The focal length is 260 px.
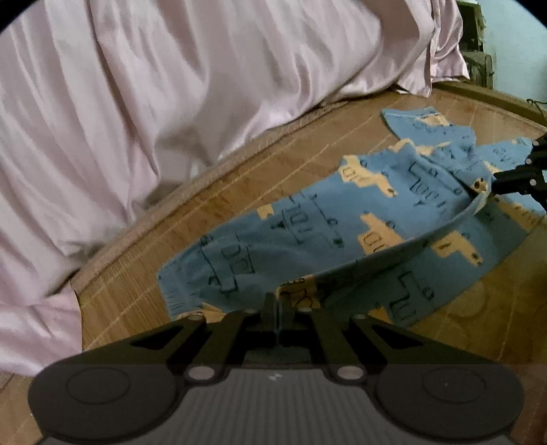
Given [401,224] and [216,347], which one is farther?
[401,224]

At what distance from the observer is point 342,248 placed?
0.741 feet

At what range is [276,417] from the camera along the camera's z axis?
43 millimetres

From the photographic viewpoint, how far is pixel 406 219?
0.767 ft

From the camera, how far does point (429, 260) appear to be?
192mm

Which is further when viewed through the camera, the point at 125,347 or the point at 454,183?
the point at 454,183

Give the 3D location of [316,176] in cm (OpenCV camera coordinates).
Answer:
(5.5, -8.2, 33.4)

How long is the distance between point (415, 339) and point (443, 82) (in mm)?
822

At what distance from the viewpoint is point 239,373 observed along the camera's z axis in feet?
0.19

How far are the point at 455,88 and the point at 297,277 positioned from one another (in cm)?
76.5

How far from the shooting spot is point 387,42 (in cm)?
42.1

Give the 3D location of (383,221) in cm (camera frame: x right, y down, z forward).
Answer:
(10.7, -1.5, 23.8)

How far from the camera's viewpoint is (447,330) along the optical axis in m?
0.15

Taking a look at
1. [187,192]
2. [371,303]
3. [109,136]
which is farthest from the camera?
[187,192]

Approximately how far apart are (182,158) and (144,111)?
0.350ft

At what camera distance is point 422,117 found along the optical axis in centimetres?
40.2

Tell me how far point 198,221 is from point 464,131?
19.10 inches

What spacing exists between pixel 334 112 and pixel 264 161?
0.23 m

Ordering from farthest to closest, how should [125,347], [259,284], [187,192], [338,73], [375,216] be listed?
[338,73], [187,192], [375,216], [259,284], [125,347]

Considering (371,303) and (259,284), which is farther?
(259,284)

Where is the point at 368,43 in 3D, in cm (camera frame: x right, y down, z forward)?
(20.8, -43.9, 42.1)

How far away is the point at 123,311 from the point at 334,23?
62.3cm

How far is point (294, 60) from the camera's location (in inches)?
16.19
